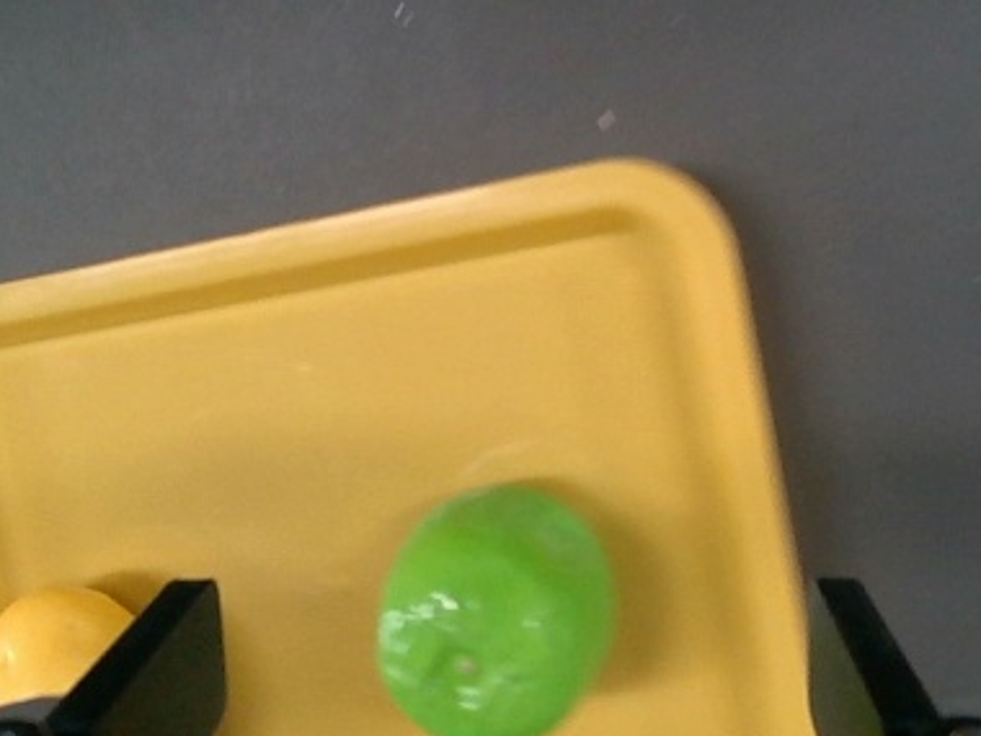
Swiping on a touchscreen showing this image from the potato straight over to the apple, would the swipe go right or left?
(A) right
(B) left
(A) right
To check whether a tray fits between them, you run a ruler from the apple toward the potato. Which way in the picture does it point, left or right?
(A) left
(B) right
(A) left
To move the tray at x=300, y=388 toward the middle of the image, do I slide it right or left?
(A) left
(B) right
(B) right
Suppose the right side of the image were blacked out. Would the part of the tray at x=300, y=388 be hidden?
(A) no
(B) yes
(A) no
